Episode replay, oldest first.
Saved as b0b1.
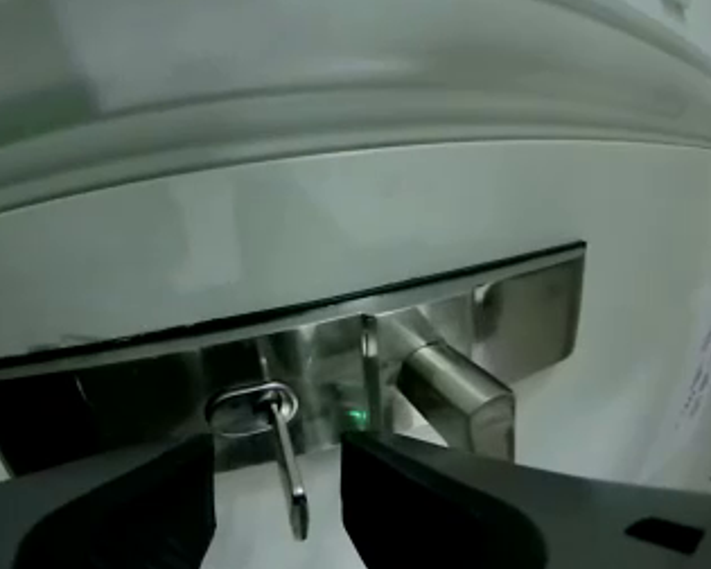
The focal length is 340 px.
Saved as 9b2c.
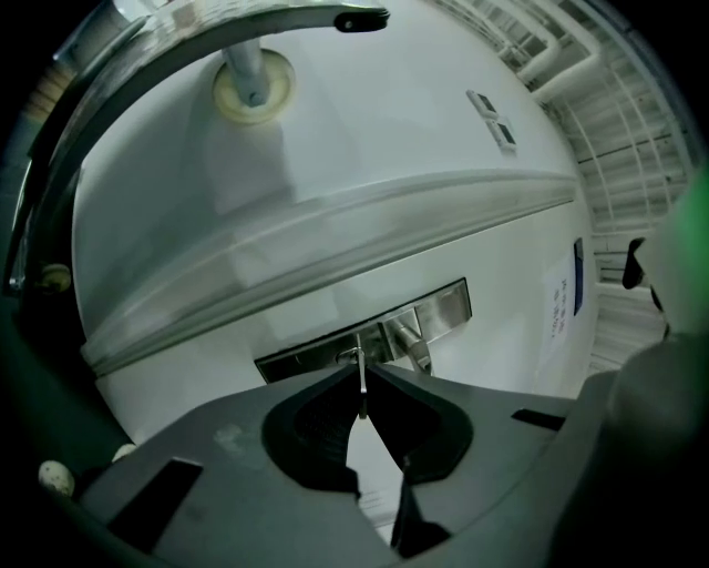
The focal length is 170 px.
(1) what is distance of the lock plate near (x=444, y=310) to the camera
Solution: 222 millimetres.
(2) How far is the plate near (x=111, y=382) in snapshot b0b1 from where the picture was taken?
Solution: 100 millimetres.
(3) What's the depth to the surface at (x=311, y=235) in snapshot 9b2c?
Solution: 206 millimetres.
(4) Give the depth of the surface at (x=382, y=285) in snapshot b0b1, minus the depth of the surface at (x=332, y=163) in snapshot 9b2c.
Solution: -76 millimetres.
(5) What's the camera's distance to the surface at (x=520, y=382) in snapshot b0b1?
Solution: 205 millimetres.
